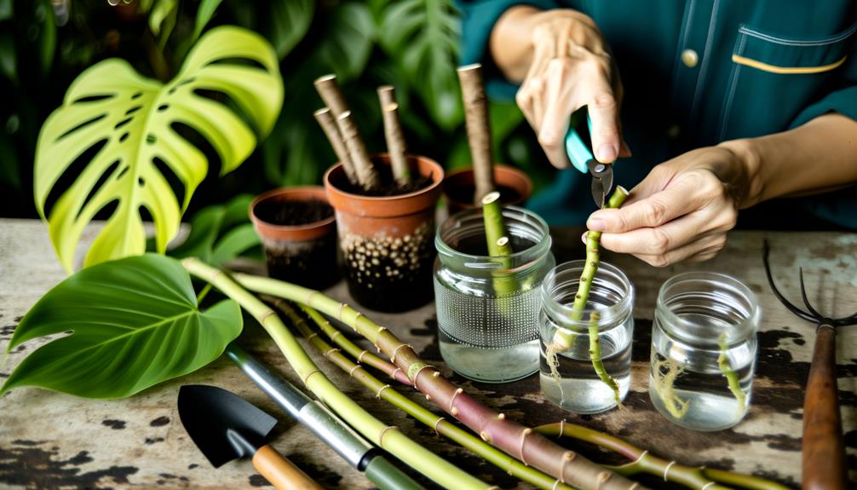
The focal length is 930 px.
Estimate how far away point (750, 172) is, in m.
0.855
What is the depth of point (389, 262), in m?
0.853
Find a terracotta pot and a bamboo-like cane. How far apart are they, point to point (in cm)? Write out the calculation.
Terracotta pot: pixel (388, 238), depth ~ 84.3 cm
Bamboo-like cane: pixel (581, 306), depth ~ 73.3 cm
Gap across the image ~ 16.6 cm
Depth gap = 84.3 - 73.3 = 11.0 cm
Straight-line distance = sqrt(gap across the image**2 + depth gap**2) = sqrt(16.6**2 + 11.0**2) = 19.9 cm
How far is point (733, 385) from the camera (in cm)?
70.8
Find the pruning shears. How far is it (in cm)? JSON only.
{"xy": [589, 163], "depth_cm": 76.6}
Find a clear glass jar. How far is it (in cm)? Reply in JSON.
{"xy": [491, 296], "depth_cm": 77.7}
